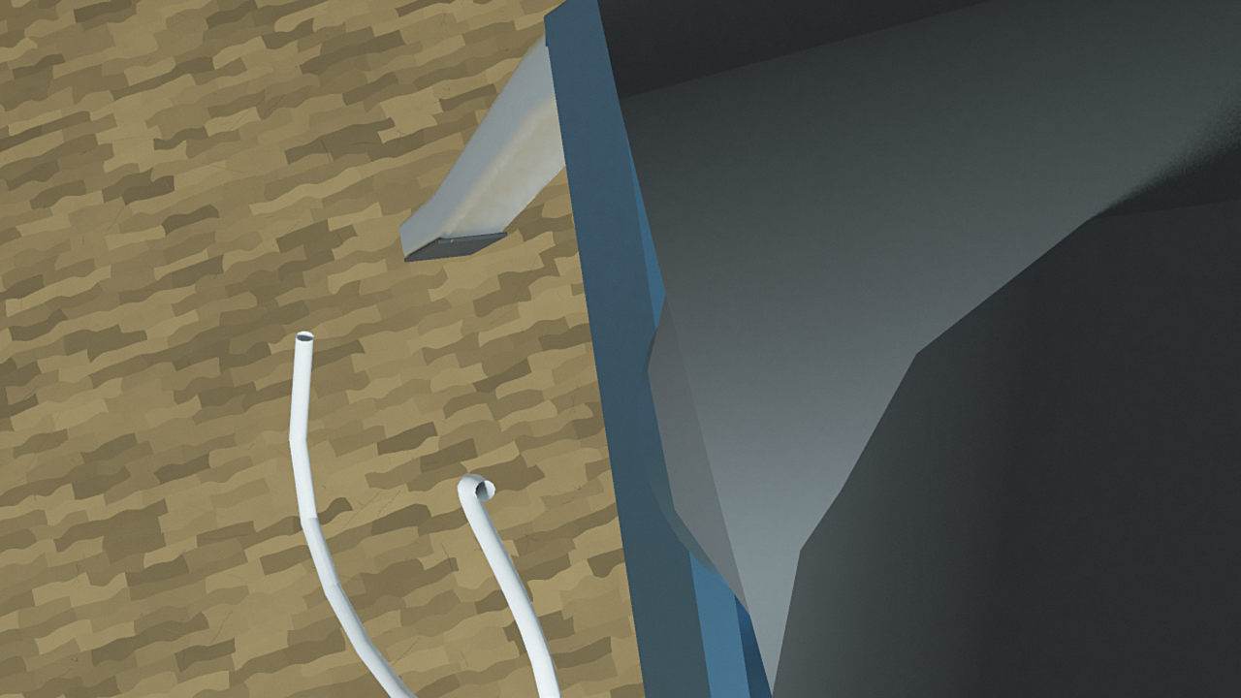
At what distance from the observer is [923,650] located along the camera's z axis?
0.932ft

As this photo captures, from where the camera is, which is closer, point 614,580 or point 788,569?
point 788,569

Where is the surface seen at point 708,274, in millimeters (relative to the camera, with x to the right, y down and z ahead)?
(8, -7, 321)

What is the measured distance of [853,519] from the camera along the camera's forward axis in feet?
1.019

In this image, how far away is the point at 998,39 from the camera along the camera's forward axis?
1.081 feet

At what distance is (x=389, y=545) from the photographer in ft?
5.674

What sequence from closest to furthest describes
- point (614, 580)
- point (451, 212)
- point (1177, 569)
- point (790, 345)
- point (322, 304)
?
point (1177, 569) < point (790, 345) < point (451, 212) < point (614, 580) < point (322, 304)

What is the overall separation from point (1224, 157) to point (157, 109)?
161.5cm

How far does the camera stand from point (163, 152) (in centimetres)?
188.3

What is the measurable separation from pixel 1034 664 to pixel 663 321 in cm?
15.0

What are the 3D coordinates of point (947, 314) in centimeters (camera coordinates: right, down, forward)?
(3.0, -0.3, 31.9)

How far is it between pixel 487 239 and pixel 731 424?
29.1 centimetres

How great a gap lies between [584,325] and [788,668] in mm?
1473

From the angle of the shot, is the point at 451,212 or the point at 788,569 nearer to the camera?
the point at 788,569

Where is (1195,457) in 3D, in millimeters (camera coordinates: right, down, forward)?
(48, 9, 291)

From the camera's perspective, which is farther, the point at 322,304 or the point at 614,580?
the point at 322,304

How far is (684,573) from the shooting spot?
46.9cm

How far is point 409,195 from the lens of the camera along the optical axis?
1840 millimetres

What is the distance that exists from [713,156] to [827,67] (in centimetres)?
1.4

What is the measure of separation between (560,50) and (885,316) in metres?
0.179

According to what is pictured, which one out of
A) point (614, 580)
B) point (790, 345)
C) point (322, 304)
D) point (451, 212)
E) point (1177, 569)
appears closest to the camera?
point (1177, 569)

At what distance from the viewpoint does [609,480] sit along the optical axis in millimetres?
1727

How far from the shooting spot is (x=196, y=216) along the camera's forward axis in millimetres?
1857
